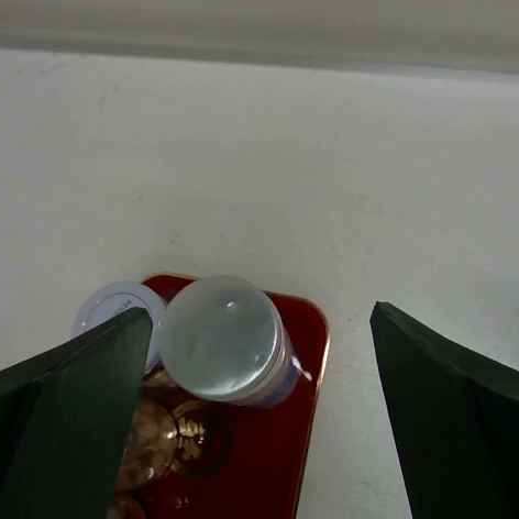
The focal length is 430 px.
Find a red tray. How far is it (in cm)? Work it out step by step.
Position in the image: (249, 475)
Edge pixels: (165, 396), (310, 425)
Size in the image = √((310 − 165)² + (425 − 396)²) = 148 px
Actual size ≈ 11.6 cm
Distance = focal length × actual size / size in the image = 430 × 11.6 / 148 = 33.7 cm
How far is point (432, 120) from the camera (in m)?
0.409
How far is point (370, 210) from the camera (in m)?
0.381
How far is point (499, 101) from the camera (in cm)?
40.8
